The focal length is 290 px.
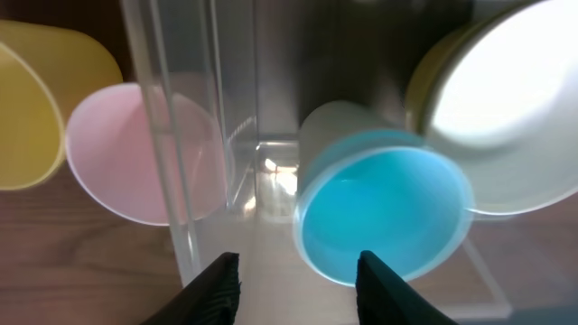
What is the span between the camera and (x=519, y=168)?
0.200 meters

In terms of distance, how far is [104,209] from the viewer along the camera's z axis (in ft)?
0.826

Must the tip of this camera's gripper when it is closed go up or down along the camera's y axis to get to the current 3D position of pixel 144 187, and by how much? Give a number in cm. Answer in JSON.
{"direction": "up", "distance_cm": 2.0}

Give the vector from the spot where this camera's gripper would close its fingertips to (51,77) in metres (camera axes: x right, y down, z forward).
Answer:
(-0.104, -0.071, 0.031)

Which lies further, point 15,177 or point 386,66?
point 386,66

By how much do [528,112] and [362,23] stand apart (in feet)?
0.440

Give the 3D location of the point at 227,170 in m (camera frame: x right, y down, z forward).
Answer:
(-0.052, 0.006, 0.238)

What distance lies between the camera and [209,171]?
0.238 meters

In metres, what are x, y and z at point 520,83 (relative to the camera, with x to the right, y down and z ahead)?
(0.157, -0.054, 0.198)

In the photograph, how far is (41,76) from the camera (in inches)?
4.78

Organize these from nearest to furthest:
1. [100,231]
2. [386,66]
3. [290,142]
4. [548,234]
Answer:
[386,66], [290,142], [100,231], [548,234]

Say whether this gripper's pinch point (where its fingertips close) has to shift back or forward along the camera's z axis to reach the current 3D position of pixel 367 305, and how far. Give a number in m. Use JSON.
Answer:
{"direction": "back", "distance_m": 0.035}

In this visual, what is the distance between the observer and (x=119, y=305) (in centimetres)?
30.9

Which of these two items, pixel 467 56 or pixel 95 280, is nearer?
pixel 467 56

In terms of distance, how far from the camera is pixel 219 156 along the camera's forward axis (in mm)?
232

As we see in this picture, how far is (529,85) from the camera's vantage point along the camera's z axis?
19.8 cm

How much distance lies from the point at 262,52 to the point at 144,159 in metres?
0.102

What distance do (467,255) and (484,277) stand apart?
4.5 cm

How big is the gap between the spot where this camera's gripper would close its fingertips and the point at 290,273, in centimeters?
21.8

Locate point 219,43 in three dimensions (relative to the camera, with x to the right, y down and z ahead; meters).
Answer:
(-0.048, -0.079, 0.193)

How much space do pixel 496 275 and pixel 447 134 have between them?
0.206 m

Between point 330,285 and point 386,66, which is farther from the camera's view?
point 330,285

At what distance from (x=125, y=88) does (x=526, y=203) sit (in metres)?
0.234

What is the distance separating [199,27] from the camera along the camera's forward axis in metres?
0.188

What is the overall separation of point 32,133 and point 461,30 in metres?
0.269

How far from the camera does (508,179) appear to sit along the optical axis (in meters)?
0.198

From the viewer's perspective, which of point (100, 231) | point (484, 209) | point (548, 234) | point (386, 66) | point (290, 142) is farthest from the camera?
point (548, 234)
